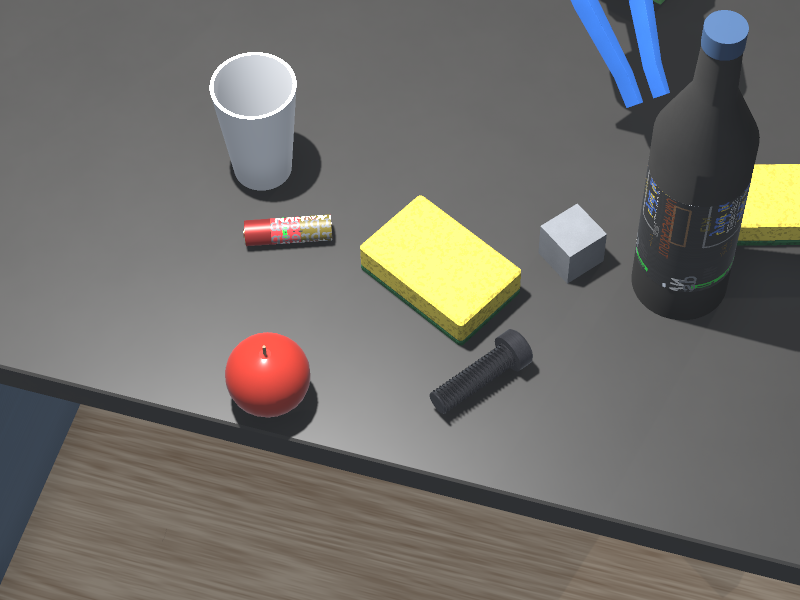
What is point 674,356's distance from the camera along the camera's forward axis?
1.510 metres

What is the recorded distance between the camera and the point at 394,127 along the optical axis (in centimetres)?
163.9

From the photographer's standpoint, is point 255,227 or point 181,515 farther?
point 181,515

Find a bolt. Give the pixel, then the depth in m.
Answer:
(484, 370), 1.478 m

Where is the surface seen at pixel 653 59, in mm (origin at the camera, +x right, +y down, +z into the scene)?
(194, -184, 1492)

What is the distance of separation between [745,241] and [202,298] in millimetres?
437

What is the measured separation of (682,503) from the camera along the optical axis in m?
1.439

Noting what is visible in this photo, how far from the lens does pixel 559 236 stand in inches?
60.20

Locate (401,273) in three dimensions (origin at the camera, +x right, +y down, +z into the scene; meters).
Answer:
(0.001, -0.021, 1.519)

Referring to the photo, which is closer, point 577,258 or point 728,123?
point 728,123

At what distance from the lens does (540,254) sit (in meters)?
1.564

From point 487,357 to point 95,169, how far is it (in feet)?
1.244

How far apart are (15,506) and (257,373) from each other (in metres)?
0.927

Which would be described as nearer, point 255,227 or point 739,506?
point 739,506

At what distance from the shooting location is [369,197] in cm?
159.9

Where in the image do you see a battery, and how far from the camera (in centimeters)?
(287, 230), 155.9 centimeters

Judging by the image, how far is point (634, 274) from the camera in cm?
153.2

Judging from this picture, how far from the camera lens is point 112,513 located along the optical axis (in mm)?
2341

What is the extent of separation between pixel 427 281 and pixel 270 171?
169 millimetres
